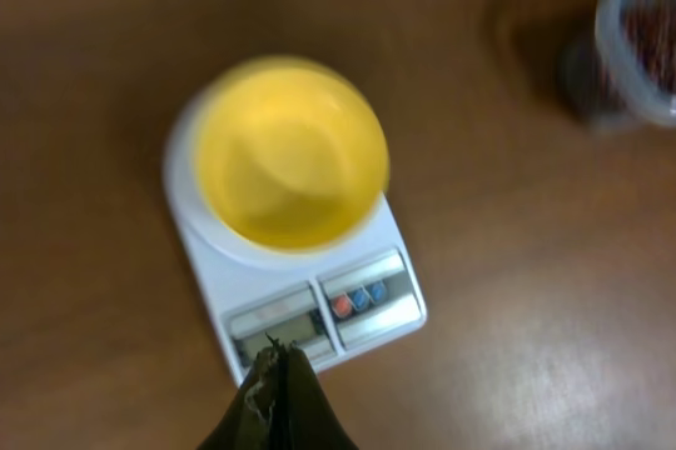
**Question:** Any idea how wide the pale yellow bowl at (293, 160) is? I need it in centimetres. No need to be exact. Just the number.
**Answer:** 12

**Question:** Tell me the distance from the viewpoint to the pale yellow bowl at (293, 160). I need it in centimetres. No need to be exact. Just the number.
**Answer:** 29

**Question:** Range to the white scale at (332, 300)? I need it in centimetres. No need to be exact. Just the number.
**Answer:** 30

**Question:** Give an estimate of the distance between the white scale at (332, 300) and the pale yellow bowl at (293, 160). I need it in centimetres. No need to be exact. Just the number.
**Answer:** 11

